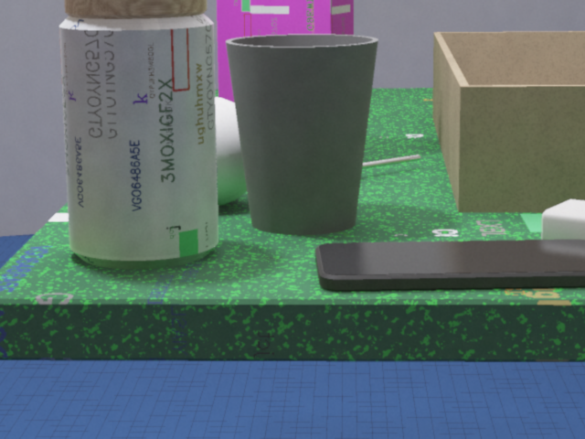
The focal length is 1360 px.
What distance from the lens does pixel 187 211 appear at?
681mm

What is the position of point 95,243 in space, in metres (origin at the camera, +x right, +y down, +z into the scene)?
(-0.099, 0.012, 0.681)

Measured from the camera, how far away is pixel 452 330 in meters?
0.625

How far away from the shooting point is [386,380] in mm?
2525

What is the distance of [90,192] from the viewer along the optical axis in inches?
26.63

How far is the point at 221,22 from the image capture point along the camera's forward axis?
96.0 centimetres

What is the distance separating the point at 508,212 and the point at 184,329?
25.7 centimetres

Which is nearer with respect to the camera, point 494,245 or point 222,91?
point 494,245

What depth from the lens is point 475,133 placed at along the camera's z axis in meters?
0.799

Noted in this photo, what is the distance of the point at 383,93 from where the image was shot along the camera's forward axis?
1.374m

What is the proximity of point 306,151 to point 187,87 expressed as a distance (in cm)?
9.5

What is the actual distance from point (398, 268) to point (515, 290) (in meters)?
0.056

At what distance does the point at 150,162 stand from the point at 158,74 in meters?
0.043

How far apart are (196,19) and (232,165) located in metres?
0.145

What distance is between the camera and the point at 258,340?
0.630 meters

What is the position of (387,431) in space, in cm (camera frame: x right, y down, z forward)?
(15.8, 35.2, 227.1)

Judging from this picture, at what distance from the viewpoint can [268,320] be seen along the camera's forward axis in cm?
62.8

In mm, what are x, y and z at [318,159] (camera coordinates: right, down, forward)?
(14, -33, 742)

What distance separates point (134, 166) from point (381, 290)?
13.6 centimetres
